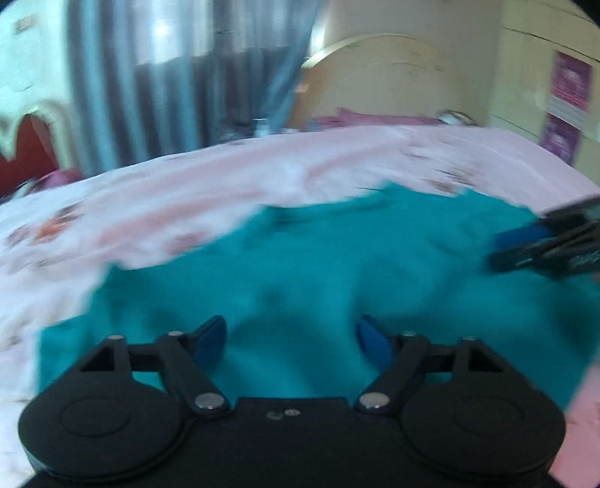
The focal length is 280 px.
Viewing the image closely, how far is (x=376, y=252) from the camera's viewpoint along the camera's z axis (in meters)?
0.221

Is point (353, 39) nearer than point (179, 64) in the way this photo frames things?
No

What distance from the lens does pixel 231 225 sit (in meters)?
0.252

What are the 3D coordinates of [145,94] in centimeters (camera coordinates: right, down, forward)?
(-71.0, -76.9, 103.9)

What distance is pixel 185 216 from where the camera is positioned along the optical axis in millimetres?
262

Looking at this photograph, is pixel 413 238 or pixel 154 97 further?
pixel 154 97

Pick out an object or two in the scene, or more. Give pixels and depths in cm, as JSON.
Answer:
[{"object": "pink flowered bedsheet", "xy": [188, 210], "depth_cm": 26.8}, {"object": "teal cotton shirt", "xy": [319, 270], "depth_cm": 20.6}]

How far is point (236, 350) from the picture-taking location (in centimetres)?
15.3

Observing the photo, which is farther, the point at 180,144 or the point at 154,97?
the point at 180,144

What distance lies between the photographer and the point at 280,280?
0.199 m

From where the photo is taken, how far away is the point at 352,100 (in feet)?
4.739

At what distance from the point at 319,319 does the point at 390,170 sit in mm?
273

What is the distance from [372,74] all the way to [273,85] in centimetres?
62.3

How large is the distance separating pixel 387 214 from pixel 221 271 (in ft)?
0.548

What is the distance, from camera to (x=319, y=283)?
7.66 inches

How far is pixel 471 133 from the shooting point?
0.569 metres

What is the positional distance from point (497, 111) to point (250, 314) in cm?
285.8

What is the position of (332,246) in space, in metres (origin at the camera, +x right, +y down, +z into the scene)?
(0.031, -0.007, 0.226)
